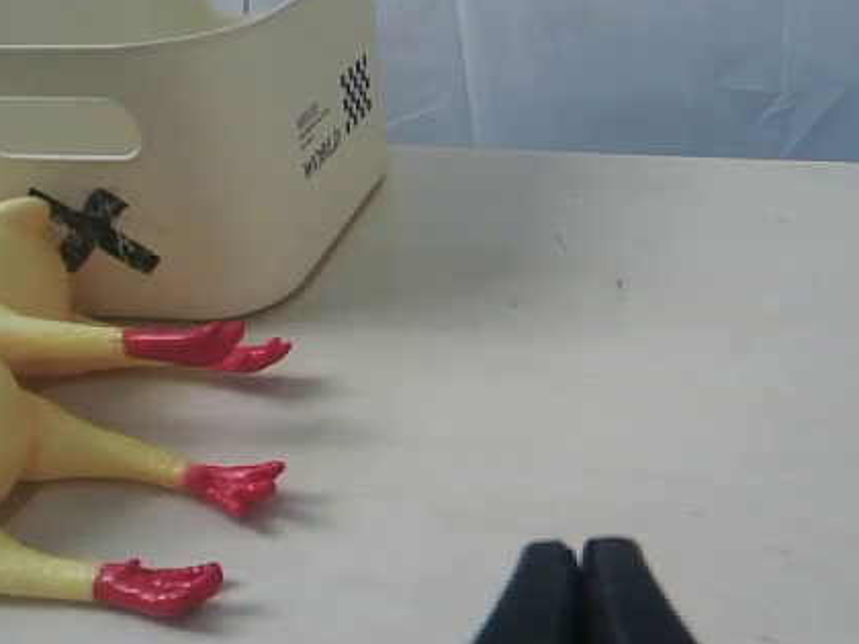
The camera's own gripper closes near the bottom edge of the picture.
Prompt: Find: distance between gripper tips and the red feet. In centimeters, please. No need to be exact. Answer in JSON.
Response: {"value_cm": 27}

